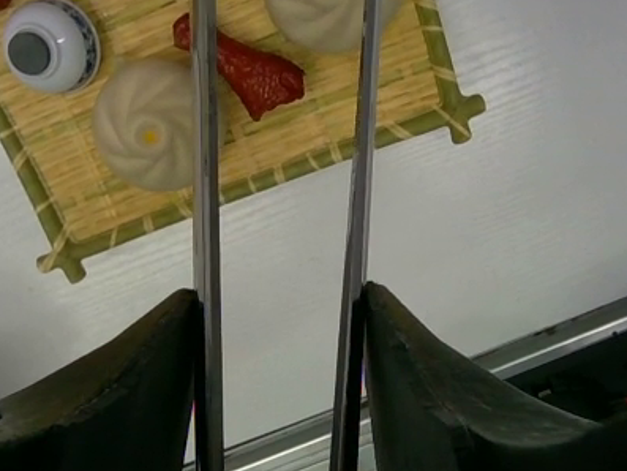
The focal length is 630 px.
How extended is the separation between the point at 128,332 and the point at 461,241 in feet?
0.805

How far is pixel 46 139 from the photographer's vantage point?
292mm

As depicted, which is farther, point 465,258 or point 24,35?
point 465,258

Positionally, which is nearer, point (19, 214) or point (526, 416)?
point (526, 416)

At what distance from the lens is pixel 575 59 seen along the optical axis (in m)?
0.295

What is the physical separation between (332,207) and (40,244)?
0.154 meters

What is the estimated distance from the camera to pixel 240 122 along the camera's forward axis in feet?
0.963

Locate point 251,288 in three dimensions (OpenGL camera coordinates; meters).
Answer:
(-0.033, -0.028, -0.338)

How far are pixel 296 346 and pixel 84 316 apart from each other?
4.67 inches

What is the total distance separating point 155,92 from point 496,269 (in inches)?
7.84

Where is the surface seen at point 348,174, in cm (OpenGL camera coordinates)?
(1.7, 3.1, -31.3)

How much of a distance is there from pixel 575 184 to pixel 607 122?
0.034 meters

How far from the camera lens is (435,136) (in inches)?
12.12

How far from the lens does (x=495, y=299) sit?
0.346 metres

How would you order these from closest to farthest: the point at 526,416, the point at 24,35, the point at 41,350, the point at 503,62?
the point at 526,416 → the point at 24,35 → the point at 503,62 → the point at 41,350

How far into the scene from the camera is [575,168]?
317 mm

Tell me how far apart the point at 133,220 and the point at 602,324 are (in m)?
0.261

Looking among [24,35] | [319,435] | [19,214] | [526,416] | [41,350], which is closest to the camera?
[526,416]

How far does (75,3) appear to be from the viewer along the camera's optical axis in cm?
26.5

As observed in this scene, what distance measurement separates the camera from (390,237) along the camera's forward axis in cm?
32.9

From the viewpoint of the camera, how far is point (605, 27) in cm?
28.9

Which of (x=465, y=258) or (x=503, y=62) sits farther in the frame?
(x=465, y=258)

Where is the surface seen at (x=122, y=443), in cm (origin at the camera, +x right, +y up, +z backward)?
(-2.6, -2.9, -8.6)
